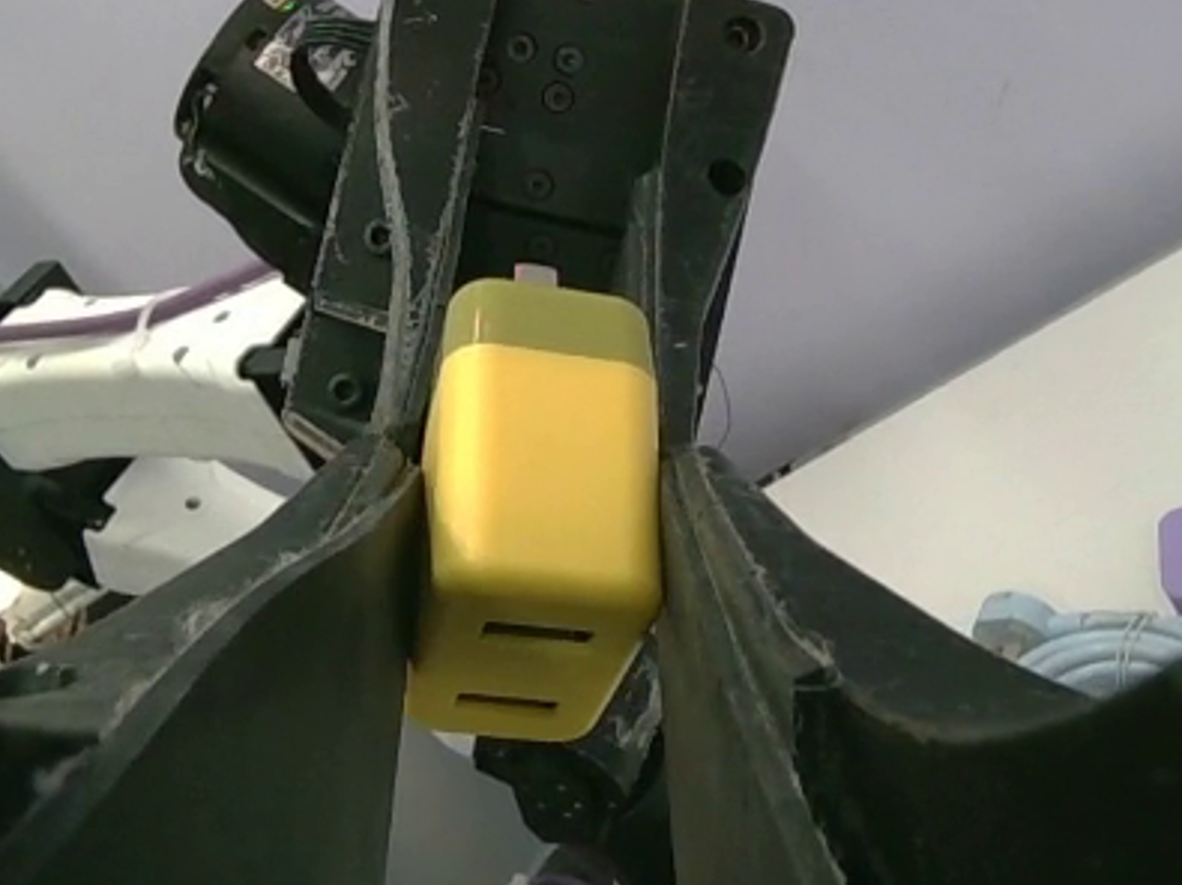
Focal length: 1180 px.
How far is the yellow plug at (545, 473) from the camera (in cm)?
14.4
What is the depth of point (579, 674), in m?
0.133
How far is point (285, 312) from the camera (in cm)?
38.8
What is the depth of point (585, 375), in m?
0.140
